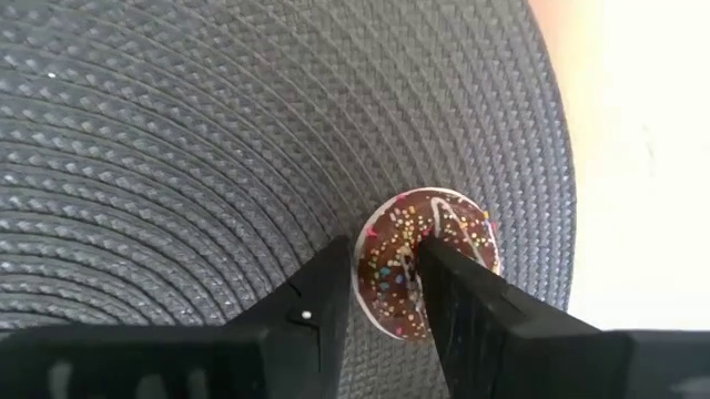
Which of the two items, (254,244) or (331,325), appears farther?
(254,244)

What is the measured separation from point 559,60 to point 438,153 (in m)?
0.049

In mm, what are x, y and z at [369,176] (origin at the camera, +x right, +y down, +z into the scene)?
(5, -6, 102)

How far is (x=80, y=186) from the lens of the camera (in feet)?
0.270

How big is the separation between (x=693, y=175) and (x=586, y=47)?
77 mm

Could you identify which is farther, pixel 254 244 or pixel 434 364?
pixel 434 364

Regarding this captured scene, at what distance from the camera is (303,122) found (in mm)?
93

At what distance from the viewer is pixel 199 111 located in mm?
86

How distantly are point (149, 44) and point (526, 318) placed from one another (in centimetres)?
9.5

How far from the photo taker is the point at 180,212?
9.0 cm

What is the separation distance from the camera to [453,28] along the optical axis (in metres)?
0.097

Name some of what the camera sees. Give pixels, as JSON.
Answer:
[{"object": "chocolate-sprinkled donut", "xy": [445, 239]}]

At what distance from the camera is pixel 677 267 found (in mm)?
151

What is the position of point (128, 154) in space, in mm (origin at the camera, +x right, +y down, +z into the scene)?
(-53, -10, 84)

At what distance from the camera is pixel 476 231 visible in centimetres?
11.1

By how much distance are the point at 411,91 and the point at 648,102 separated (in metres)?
0.092

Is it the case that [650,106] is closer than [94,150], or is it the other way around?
[94,150]

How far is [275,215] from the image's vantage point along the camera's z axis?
9.8 cm
